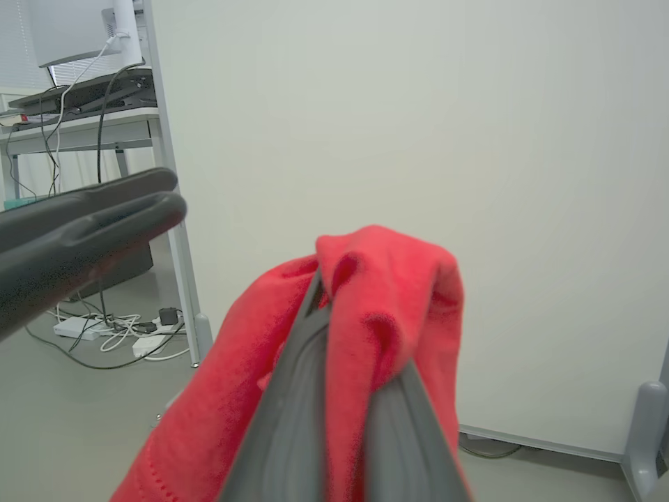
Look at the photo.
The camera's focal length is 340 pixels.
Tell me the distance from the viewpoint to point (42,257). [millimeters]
92 mm.
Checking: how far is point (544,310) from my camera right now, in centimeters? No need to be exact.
56 cm.
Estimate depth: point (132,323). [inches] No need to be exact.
52 in.
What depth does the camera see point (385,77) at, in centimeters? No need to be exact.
56 cm.
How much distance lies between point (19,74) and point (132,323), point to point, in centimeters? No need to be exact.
181 cm.
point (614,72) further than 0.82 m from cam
No.
